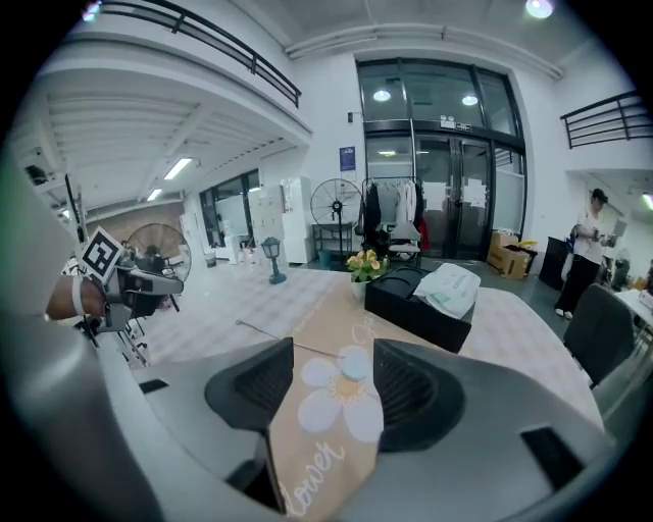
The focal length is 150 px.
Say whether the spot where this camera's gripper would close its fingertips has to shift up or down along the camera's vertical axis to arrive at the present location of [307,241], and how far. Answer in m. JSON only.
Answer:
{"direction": "up", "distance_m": 0.553}

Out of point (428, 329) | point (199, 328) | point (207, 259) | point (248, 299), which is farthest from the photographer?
point (207, 259)

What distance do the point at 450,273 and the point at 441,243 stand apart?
3336mm

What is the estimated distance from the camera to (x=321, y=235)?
331.6 cm

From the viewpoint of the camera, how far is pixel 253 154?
124.63 inches

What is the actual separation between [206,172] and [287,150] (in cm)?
311.7

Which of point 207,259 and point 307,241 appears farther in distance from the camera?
point 207,259

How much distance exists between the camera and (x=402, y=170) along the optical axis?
8.758ft

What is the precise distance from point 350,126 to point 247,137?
2.081 meters

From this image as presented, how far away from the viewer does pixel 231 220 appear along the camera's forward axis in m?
4.518

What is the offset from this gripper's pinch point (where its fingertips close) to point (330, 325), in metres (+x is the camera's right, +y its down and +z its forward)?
(0.008, 0.099, 0.272)

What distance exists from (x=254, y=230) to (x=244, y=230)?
1.398 metres

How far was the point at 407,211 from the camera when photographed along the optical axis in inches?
93.76

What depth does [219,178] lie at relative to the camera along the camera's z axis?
12.920 ft

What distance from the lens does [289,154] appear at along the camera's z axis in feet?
9.591

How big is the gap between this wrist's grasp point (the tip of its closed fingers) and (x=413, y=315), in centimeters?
28.9

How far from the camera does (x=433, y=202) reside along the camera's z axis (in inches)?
105.39

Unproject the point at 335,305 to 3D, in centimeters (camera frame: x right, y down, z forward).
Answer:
(1.7, 12.0, 45.9)

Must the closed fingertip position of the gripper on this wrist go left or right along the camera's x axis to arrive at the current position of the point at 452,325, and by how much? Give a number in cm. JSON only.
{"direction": "right", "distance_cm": 25.0}

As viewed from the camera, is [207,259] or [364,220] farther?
[207,259]

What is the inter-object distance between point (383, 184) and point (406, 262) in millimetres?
1550

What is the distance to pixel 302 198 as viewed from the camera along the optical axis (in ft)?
9.364

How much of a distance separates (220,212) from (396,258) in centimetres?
560.9

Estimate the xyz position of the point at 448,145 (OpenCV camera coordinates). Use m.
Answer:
(2.359, -2.400, 2.156)

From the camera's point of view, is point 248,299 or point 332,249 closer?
point 248,299

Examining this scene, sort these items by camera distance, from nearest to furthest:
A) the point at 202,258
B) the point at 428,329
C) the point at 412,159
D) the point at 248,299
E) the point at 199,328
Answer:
the point at 428,329 → the point at 199,328 → the point at 248,299 → the point at 412,159 → the point at 202,258

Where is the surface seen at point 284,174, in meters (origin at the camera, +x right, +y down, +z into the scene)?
(-1.028, -2.058, 3.133)
